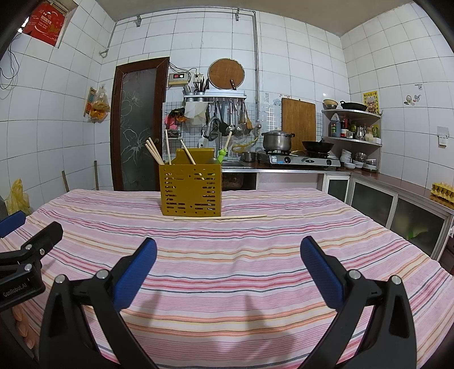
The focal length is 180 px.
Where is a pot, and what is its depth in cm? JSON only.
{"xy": [275, 140], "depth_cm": 134.3}
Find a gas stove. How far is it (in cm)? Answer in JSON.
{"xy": [271, 159], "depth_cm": 126.2}
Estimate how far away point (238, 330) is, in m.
0.135
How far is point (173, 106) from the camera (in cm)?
154.8
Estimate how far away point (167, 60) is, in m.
1.409
